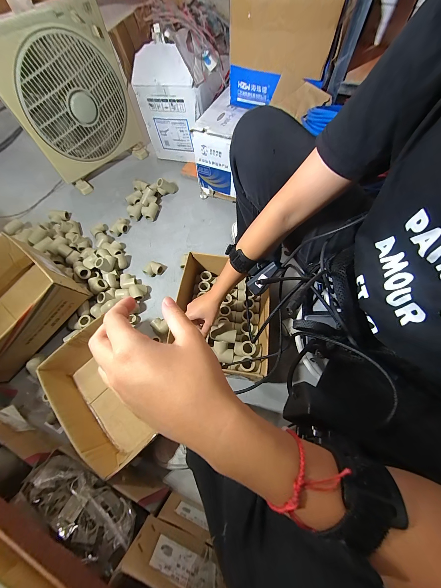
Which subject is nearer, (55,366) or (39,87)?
(55,366)

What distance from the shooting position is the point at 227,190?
78.5cm

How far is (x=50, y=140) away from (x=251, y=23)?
0.672 m

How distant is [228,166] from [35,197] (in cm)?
86.9

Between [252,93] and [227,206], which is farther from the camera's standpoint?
[227,206]

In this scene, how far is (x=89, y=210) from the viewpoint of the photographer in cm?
84.3

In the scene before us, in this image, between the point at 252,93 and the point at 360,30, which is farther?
the point at 252,93

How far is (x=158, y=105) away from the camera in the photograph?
0.771 metres

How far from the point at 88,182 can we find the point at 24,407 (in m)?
0.811

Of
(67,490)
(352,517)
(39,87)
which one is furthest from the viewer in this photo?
(39,87)

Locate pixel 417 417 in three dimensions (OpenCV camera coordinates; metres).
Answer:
(0.204, 0.128, 0.227)

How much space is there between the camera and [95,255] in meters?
0.691

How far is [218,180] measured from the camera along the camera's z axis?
769 millimetres

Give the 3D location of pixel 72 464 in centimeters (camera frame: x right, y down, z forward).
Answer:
(-27.5, 31.8, 40.8)

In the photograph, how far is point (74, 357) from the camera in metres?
0.533

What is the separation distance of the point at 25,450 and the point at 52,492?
0.104 meters

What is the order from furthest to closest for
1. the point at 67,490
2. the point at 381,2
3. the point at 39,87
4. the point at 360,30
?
1. the point at 39,87
2. the point at 381,2
3. the point at 360,30
4. the point at 67,490

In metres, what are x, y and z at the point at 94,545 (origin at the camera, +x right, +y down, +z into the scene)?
(-0.204, 0.408, 0.354)

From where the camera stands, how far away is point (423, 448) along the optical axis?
0.211 m

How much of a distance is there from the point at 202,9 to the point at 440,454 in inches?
47.96

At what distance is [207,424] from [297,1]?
31.56 inches

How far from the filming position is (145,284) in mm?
706

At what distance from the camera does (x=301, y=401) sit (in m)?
0.175
